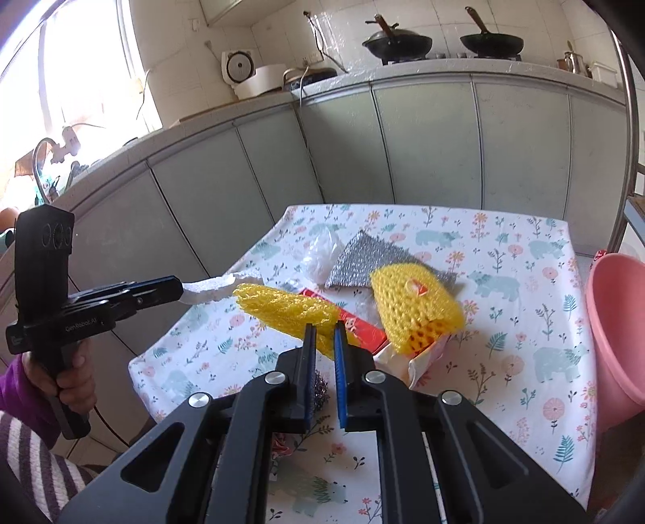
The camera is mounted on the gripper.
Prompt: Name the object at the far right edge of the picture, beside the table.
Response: A pink plastic bucket or bin

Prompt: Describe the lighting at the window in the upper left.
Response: The window is overexposed, with bright daylight washing out most of the view outside.

Prompt: Give the 3D distance separating the point near x=363, y=327 and point x=246, y=307. Use a full sentence.
Response: The Euclidean distance from the point near x=363, y=327 to point x=246, y=307 measures 3.7 inches.

Prompt: How far do you reckon the floral tablecloth near x=503, y=322 is from point x=291, y=211? Use a full sentence.
Response: Measured point to point, the floral tablecloth near x=503, y=322 and point x=291, y=211 are 17.2 inches apart.

Prompt: Find the depth of the point near x=363, y=327. Use a full sentence.
Response: The range from the camera to the point near x=363, y=327 is 7.8 inches.

Prompt: Camera distance of the floral tablecloth near x=503, y=322? Use a full sentence.
Response: The camera depth at the floral tablecloth near x=503, y=322 is 7.6 inches.

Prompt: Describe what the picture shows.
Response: In a kitchen, a black gripper reaches over a table with a printed white cloth holding yellow foam-netted items and packaging, while a person's hand holds another black gripper device on the left.

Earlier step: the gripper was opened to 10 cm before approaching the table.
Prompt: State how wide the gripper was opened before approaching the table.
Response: 10 cm

